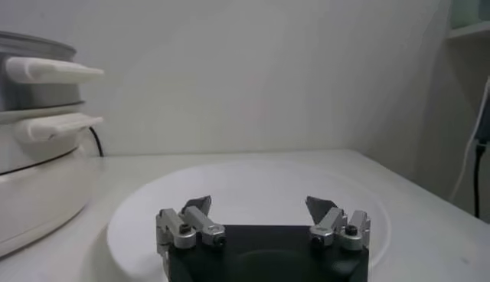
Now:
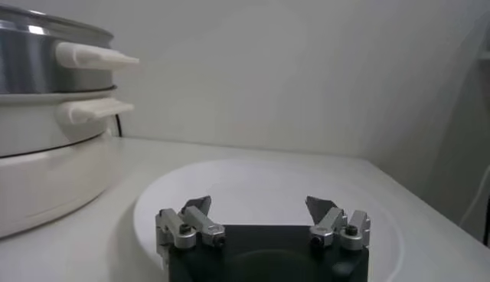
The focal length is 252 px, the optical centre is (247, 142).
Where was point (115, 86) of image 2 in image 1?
[83, 102]
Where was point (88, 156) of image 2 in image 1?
[58, 175]
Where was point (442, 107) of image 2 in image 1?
[419, 89]
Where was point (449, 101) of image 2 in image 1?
[424, 82]
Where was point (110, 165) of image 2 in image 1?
[86, 183]
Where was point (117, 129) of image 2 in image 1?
[97, 150]
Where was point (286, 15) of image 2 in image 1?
[254, 16]
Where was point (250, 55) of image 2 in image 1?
[224, 59]
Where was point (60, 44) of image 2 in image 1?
[9, 59]
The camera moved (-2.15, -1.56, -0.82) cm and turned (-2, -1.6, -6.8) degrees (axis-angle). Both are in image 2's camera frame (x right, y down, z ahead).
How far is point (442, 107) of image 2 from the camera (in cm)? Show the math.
Match in image 1: (419, 89)
Lens distortion: small
With the camera's turn undone = (419, 89) rotated by (2, 1.6, 6.8) degrees = (436, 100)
Shift in y = 100 - 107 = -7 px, too small to triangulate
Estimated depth ≈ 61.9 cm
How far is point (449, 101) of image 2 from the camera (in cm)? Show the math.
Match in image 1: (424, 82)
Lens distortion: small
With the camera's turn undone = (424, 82) rotated by (2, 1.6, 6.8) degrees = (443, 94)
Shift in y = 94 - 101 = -7 px, too small to triangulate
Estimated depth ≈ 61.5 cm
